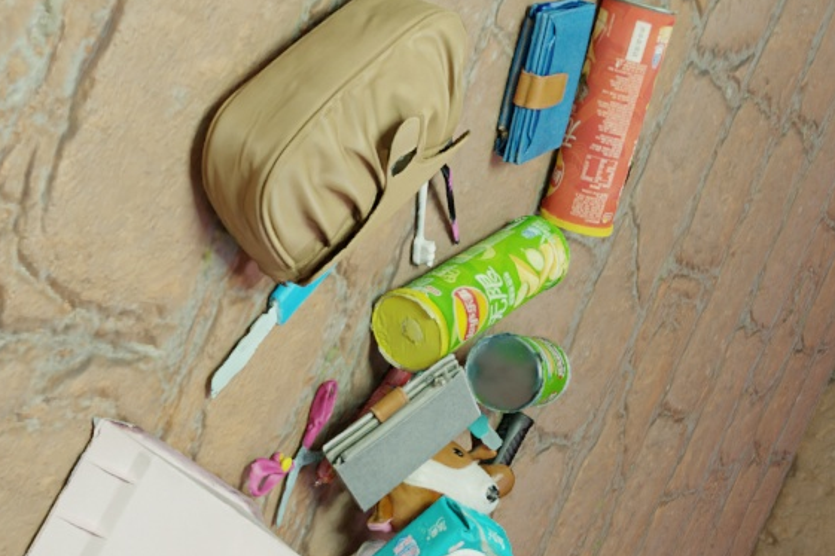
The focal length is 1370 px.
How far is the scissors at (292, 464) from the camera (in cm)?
108.7
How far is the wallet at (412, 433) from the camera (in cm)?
110.7
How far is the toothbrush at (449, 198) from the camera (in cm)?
109.1
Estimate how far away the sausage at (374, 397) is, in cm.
114.3
